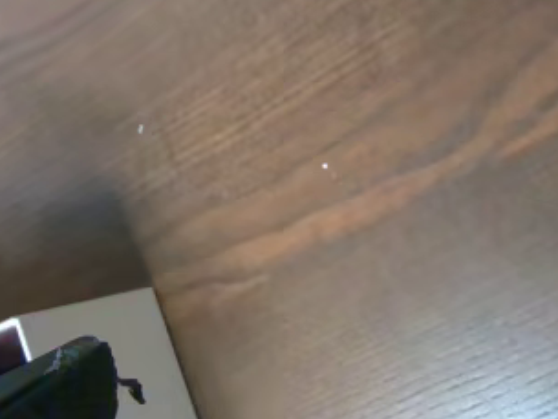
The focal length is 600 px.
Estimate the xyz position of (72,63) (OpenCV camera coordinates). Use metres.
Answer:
(-0.130, -0.095, 0.409)

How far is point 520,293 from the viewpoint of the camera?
275mm

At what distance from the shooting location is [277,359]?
341 mm

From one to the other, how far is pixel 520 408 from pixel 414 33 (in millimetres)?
196

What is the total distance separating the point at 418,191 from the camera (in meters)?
0.30

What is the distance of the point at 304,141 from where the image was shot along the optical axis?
0.33 meters

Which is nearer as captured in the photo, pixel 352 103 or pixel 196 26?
pixel 352 103

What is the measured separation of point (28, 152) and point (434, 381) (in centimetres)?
30.2

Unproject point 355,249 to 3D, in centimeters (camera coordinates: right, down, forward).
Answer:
(4.2, 2.1, 31.7)

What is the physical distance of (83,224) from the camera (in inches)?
16.00

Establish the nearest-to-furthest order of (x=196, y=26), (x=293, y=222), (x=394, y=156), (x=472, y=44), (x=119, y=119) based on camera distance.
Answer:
(x=472, y=44) → (x=394, y=156) → (x=293, y=222) → (x=196, y=26) → (x=119, y=119)

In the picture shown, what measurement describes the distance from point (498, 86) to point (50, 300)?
1.025 feet

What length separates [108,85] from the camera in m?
0.40

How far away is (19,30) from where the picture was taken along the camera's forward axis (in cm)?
43.2

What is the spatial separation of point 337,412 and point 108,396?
0.786 feet

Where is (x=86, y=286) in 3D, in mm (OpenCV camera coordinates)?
(-117, 47, 405)

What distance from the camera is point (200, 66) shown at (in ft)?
1.19

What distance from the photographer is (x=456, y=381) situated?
29.2 centimetres

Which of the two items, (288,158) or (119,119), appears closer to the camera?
(288,158)

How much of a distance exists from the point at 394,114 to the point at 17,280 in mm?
280

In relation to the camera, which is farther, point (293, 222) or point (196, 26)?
point (196, 26)

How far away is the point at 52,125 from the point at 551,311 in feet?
1.08

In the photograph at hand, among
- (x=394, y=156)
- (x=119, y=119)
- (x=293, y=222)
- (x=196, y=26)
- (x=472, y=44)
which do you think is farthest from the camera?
(x=119, y=119)
